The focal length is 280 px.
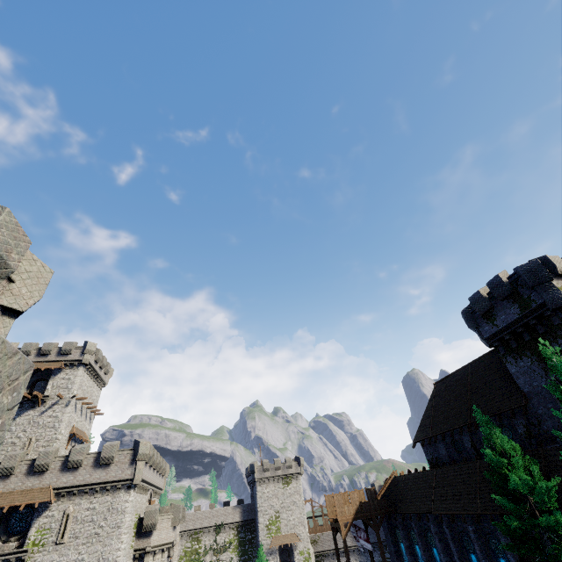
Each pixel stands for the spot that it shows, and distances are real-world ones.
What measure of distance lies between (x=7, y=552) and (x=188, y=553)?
127 feet

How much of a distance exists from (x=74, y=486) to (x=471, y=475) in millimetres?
37636

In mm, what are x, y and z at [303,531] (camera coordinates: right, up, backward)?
(4373, -48959, -54875)

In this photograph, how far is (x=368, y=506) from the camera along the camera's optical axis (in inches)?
1223

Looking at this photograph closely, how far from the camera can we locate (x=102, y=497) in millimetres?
28750

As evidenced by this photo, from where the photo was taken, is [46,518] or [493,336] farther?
[46,518]

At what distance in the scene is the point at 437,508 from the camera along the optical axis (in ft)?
83.5

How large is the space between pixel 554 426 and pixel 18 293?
31.1 meters

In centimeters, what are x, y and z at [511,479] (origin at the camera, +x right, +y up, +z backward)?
(1271, -1097, -1550)

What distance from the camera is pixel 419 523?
28.2 meters

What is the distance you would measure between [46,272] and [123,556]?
32.3m

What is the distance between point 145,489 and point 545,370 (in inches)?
1668

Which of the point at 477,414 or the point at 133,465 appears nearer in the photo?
the point at 477,414

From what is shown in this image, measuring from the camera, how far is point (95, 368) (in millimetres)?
44125

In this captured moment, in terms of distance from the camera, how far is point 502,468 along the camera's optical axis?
16.9 m

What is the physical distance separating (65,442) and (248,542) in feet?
134

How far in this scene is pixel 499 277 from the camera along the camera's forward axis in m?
22.7

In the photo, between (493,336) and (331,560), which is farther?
(331,560)

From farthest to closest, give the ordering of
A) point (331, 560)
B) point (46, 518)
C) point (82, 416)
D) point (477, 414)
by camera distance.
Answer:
1. point (331, 560)
2. point (82, 416)
3. point (46, 518)
4. point (477, 414)

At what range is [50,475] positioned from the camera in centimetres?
2875

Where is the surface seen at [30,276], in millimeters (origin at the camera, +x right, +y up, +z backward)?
(-8092, 156, -9070)

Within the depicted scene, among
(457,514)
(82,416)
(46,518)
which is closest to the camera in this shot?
(457,514)

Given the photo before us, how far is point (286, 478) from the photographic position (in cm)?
5984
